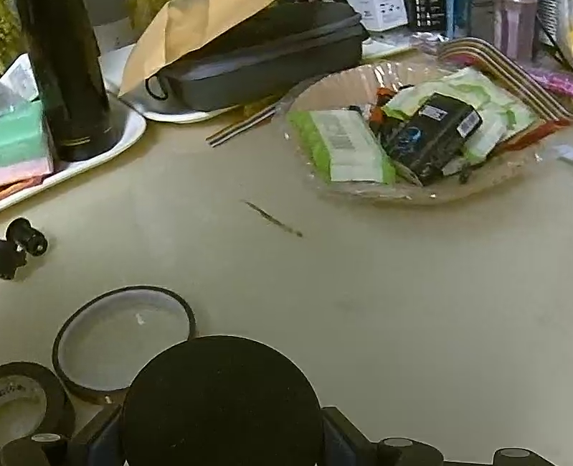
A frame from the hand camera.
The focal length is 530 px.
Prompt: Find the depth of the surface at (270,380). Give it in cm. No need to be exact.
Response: around 13 cm

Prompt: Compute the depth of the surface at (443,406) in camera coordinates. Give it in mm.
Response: around 269 mm

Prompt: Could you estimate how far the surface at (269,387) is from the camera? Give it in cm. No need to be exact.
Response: around 13 cm

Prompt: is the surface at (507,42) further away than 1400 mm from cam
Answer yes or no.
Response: no

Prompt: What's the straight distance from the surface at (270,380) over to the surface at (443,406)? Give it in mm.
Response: around 171 mm

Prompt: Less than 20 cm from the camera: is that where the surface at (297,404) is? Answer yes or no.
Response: yes

